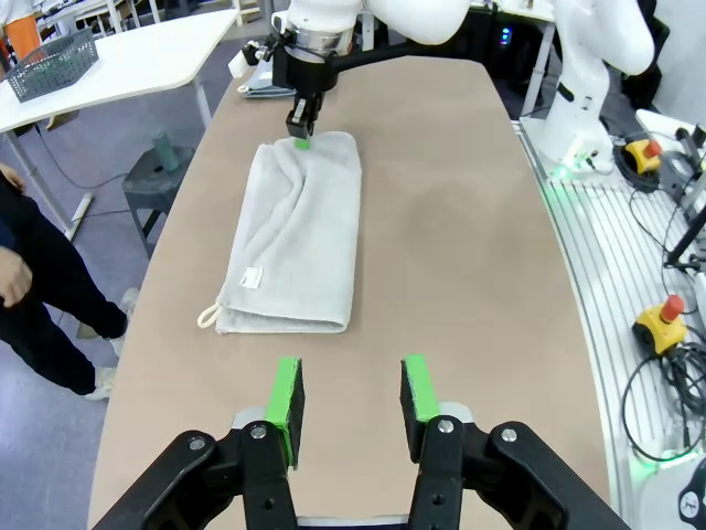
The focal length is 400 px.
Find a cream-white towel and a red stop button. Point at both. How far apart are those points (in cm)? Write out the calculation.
Cream-white towel: at (299, 226), depth ≈ 56.4 cm
Red stop button: at (664, 315), depth ≈ 53.7 cm
Gap in the image plane ≈ 62.5 cm
Depth gap = 56.4 - 53.7 = 2.7 cm
Distance = √(gap in the image plane² + depth gap²) = √(62.5² + 2.7²) = 62.6 cm
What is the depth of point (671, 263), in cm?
62.5
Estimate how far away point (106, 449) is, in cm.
38.0
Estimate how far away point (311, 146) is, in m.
0.66
